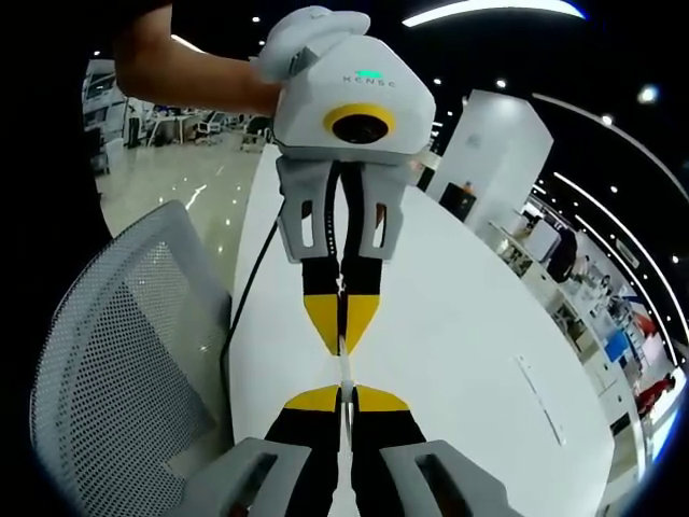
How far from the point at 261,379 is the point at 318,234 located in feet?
0.600

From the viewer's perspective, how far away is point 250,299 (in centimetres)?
31.3

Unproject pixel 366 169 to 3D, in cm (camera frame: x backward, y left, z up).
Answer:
(-14.2, -1.4, 7.1)

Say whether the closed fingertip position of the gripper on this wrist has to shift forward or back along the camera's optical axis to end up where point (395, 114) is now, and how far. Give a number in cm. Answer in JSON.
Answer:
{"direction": "back", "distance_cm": 5.1}

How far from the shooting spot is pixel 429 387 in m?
0.297

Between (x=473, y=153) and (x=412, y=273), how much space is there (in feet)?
8.381

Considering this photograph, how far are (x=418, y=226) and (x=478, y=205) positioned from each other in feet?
6.148

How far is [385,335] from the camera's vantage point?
35.4cm

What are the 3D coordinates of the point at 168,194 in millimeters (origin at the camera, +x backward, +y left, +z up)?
(-2057, 2176, 998)

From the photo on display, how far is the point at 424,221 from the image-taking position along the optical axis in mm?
953

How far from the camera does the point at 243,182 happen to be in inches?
113.24

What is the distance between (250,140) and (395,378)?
531.5cm

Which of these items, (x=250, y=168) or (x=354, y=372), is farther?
(x=250, y=168)

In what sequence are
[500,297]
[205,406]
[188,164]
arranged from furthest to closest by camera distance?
[188,164] > [500,297] > [205,406]

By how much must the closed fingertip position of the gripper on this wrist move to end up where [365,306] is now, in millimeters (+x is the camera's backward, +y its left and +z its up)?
(-36, -3, 33)

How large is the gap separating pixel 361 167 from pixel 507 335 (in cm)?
58.8

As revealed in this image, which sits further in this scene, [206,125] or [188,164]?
[206,125]

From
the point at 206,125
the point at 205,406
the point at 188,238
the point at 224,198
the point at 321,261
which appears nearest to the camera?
the point at 321,261

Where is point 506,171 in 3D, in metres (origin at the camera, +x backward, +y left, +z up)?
(-1.888, -1.799, 1.158)

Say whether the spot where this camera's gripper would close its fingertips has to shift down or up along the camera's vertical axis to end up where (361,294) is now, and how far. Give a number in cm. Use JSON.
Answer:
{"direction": "up", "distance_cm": 4.2}

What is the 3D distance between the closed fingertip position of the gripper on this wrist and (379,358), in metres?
0.201

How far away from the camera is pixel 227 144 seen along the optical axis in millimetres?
4190

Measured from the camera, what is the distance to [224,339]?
268mm

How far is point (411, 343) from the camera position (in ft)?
1.178

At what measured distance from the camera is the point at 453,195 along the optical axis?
7.770 ft

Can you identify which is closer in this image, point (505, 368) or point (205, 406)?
point (205, 406)

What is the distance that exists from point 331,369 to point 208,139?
583.6 cm
